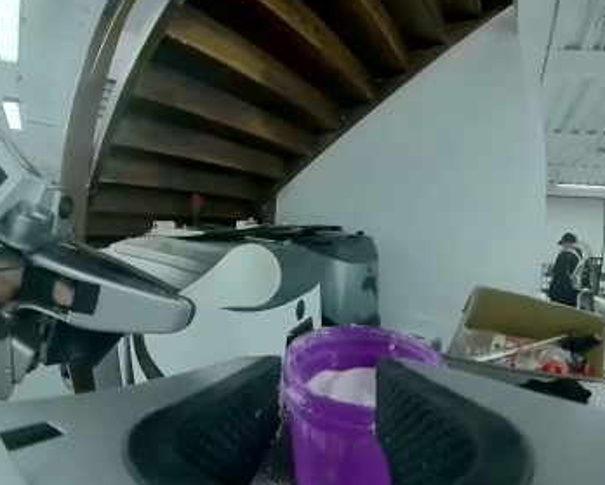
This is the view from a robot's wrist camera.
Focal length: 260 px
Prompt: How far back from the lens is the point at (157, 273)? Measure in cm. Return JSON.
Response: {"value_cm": 54.0}

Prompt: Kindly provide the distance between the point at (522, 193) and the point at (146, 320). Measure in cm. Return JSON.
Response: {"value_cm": 165.4}

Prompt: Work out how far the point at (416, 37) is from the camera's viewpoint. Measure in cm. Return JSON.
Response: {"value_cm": 118.7}

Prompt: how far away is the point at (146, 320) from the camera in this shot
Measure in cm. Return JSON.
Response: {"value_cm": 15.0}

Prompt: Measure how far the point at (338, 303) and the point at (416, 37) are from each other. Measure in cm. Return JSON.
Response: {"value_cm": 154.2}

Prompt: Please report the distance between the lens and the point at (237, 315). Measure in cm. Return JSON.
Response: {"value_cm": 51.9}

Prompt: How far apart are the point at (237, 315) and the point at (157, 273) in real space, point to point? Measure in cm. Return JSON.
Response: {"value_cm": 20.1}

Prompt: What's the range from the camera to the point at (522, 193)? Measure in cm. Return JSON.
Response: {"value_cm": 113.9}

